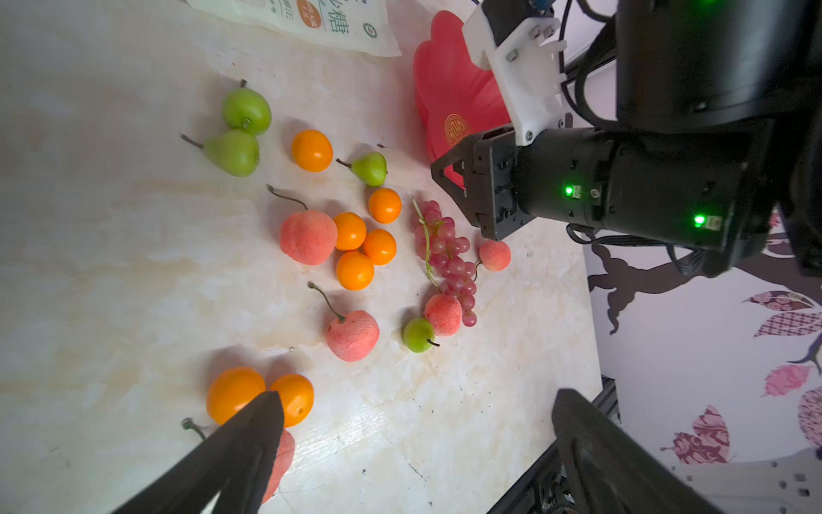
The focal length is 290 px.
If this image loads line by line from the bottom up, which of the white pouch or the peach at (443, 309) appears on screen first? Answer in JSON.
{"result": "the peach"}

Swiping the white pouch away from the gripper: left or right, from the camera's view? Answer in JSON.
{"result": "left"}

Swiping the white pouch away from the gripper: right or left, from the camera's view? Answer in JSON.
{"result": "left"}

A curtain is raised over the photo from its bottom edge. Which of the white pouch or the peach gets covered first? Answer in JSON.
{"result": "the peach"}

